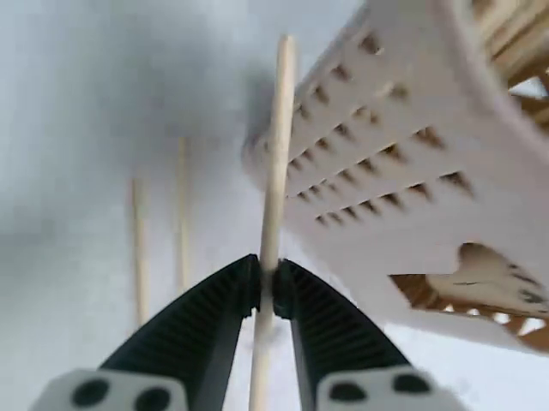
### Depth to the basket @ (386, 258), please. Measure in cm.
17.2

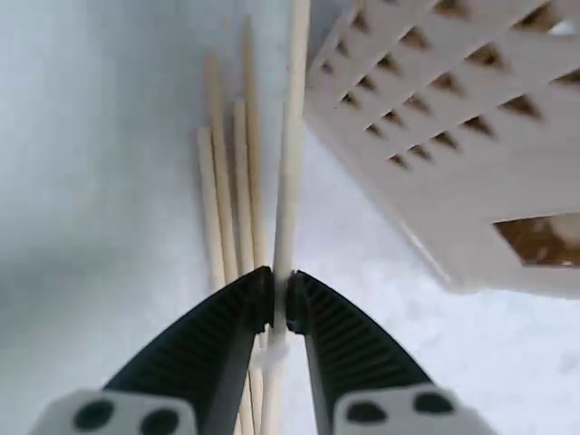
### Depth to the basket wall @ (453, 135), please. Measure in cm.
13.0

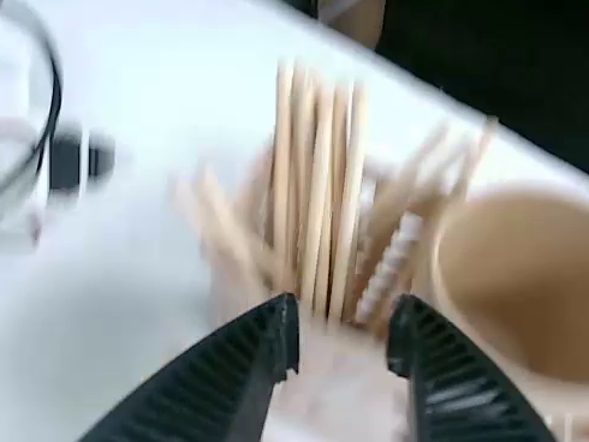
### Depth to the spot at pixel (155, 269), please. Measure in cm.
33.9

